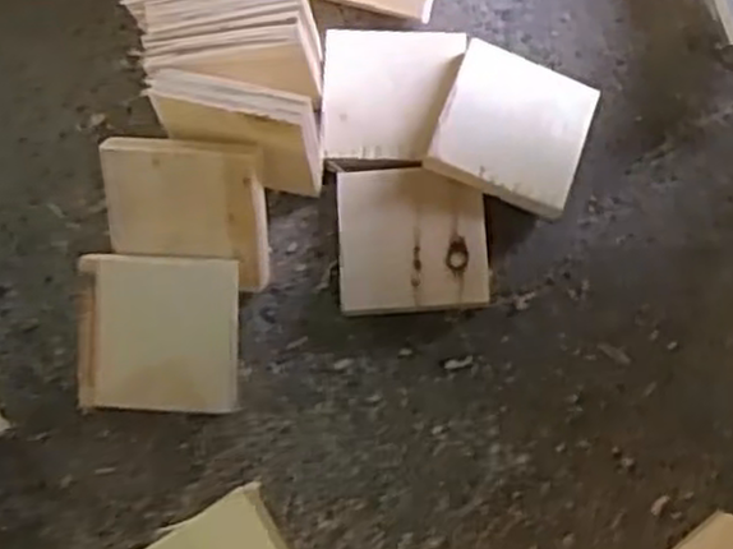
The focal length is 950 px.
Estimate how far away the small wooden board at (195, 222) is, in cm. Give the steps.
Edge pixels: (107, 218), (267, 218)
Real size ~ 7.8 cm
Size in the image = 267 - 107 = 160 px
Depth = focal length * real size / size in the image = 950 * 7.8 / 160 = 46.3 cm
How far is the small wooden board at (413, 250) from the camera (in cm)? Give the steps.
Edge pixels: (338, 238), (487, 238)
Real size ~ 7.6 cm
Size in the image = 487 - 338 = 149 px
Depth = focal length * real size / size in the image = 950 * 7.6 / 149 = 48.5 cm
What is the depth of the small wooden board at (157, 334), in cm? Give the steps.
Edge pixels: (78, 334), (239, 334)
Real size ~ 7.9 cm
Size in the image = 239 - 78 = 161 px
Depth = focal length * real size / size in the image = 950 * 7.9 / 161 = 46.6 cm
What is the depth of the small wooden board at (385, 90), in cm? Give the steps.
Edge pixels: (324, 53), (465, 53)
Real size ~ 7.3 cm
Size in the image = 465 - 324 = 141 px
Depth = focal length * real size / size in the image = 950 * 7.3 / 141 = 49.2 cm
